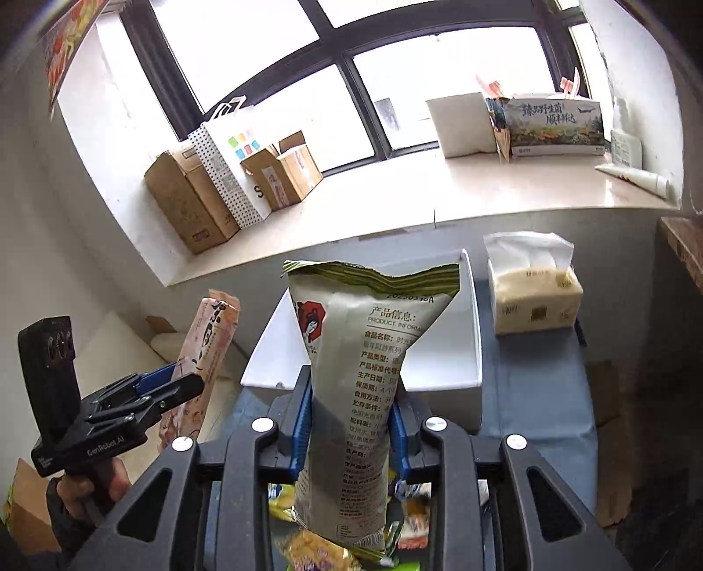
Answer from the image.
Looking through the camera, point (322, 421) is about 9.7 cm away.
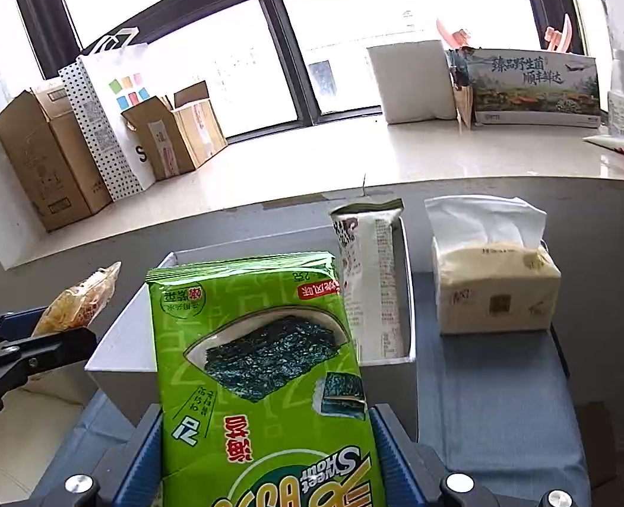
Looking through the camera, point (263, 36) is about 88.2 cm away.
